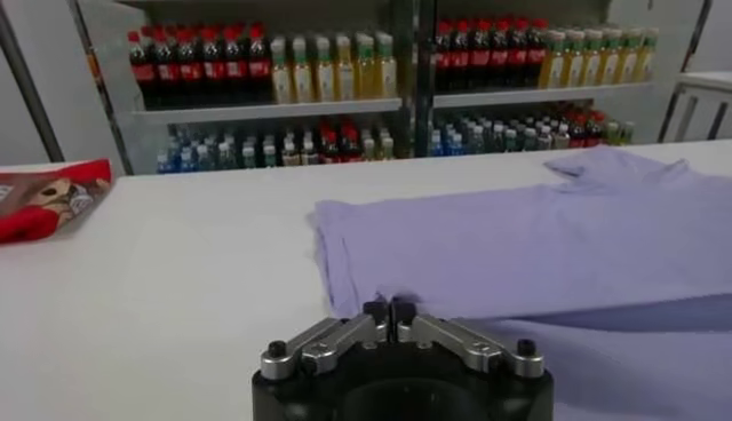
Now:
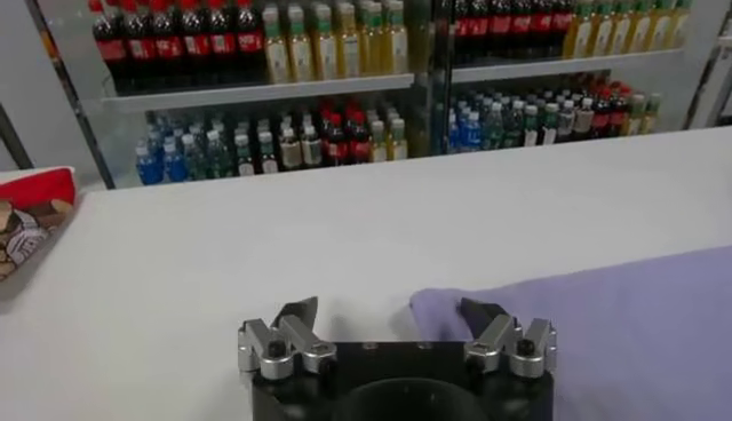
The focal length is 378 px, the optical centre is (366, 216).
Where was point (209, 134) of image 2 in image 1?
[221, 146]
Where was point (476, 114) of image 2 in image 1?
[459, 136]
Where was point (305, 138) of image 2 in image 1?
[305, 152]
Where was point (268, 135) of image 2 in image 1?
[272, 148]
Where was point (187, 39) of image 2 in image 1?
[206, 65]
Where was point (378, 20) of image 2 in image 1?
[370, 51]
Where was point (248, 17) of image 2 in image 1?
[258, 48]
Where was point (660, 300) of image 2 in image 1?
[482, 247]
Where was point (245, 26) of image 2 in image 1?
[255, 55]
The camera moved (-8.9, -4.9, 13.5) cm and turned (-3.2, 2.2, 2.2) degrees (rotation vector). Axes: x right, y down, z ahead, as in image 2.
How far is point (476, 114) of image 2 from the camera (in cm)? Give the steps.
In image 1: (459, 136)
Lens distortion: small
Without the rotation = (459, 136) rotated by (3.2, -2.2, -2.2) degrees = (441, 111)
Shift in x = 441 - 476 = -35 px
Pixels from centre = 441 - 366 = 75 px
Depth = (focal length * move right - pixels from centre * move ahead) / shift = (378 * (-8.9) - 75 * 13.5) / (-35) = (-3364.2 - 1012.5) / (-35) = -4376.7 / (-35) = 125.0 cm
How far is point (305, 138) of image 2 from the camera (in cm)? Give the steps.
In image 1: (305, 152)
Lens distortion: small
Without the rotation = (305, 152) rotated by (3.2, -2.2, -2.2) degrees = (286, 132)
Shift in x = 286 - 305 = -19 px
Pixels from centre = 286 - 366 = -80 px
Depth = (focal length * move right - pixels from centre * move ahead) / shift = (378 * (-8.9) - (-80) * 13.5) / (-19) = (-3364.2 - (-1080)) / (-19) = -2284.2 / (-19) = 120.2 cm
